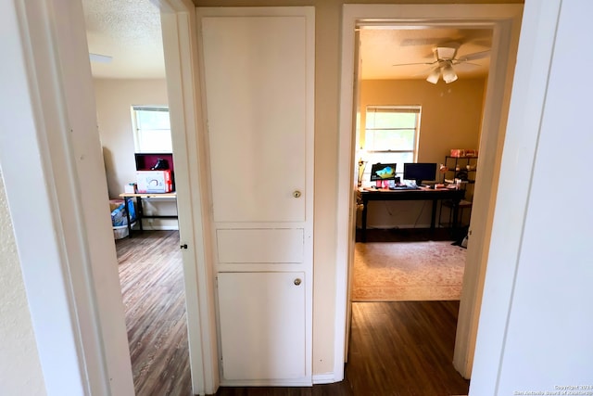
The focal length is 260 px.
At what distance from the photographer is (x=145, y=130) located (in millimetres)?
4410

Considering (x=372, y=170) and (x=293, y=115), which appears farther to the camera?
(x=372, y=170)

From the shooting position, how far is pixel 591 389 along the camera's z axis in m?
0.49

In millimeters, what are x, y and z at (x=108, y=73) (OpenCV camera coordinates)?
(-2737, -1811, 3756)

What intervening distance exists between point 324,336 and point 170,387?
105cm

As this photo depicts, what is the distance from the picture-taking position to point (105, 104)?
421 cm

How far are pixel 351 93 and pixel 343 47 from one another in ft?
0.74

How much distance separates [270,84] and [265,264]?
3.30 feet

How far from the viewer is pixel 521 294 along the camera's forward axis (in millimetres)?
504

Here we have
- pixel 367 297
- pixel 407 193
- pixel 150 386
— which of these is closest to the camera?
pixel 150 386

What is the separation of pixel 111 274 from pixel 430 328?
2455mm

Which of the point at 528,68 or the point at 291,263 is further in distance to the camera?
the point at 291,263

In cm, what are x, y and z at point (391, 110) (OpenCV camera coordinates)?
(163, -149, 442)

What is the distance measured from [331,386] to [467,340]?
0.95 m

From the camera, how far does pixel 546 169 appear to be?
456 millimetres

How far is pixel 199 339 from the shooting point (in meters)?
1.54

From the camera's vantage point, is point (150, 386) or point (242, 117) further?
point (150, 386)

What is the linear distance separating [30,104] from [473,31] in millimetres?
3174

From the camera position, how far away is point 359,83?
1.52 metres

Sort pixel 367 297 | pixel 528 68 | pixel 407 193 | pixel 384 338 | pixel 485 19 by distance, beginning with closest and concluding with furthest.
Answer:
pixel 528 68 < pixel 485 19 < pixel 384 338 < pixel 367 297 < pixel 407 193

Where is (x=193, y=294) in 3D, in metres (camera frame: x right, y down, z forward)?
(-0.59, 0.55, 1.47)

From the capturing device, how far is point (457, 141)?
4508mm

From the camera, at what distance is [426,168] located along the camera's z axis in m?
4.39
